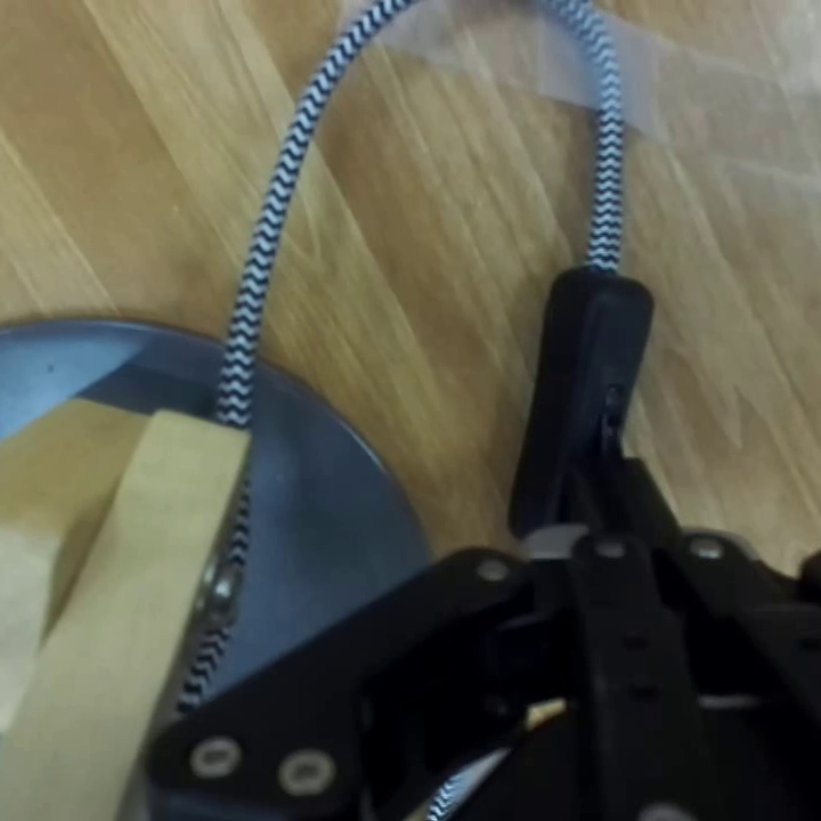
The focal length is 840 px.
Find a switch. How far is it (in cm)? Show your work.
Pixel: (582, 375)
Edge pixels: (532, 396), (624, 417)
Apparent size = √((624 - 532)² + (417 - 396)²) = 94 px
Real size ≈ 1.9 cm
Depth = focal length · real size / apparent size = 840 · 1.9 / 94 = 17.0 cm
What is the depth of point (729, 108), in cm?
17.1
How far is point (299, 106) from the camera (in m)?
0.155
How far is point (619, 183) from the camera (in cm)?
16.7
